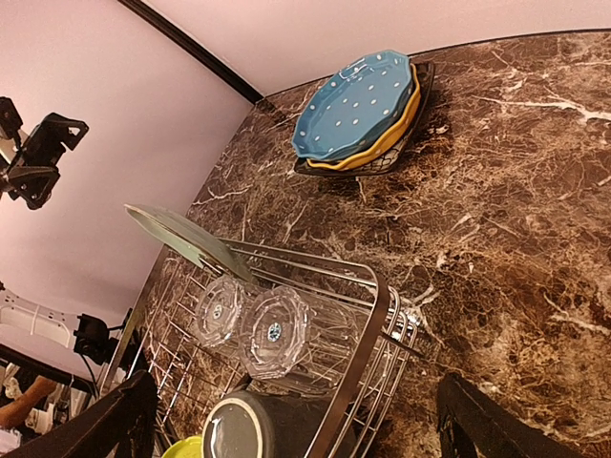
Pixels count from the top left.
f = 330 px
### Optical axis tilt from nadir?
about 54 deg

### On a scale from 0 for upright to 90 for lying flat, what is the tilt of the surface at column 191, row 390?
about 90 deg

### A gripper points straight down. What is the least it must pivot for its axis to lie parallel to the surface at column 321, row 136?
about 89 deg

